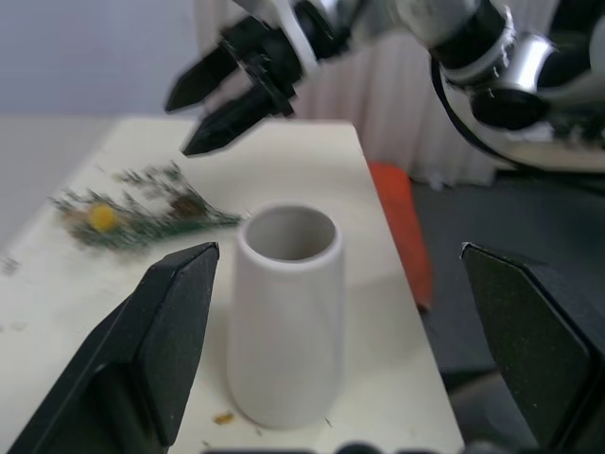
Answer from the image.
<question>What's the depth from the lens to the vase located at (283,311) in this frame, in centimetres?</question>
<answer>18.5</answer>
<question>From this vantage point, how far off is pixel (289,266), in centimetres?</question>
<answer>17.4</answer>
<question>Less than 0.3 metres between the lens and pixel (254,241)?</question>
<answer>Yes.</answer>
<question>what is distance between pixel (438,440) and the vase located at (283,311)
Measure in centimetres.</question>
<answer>14.5</answer>
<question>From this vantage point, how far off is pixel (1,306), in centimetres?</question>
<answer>30.8</answer>
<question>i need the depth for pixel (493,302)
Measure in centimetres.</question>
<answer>8.8</answer>
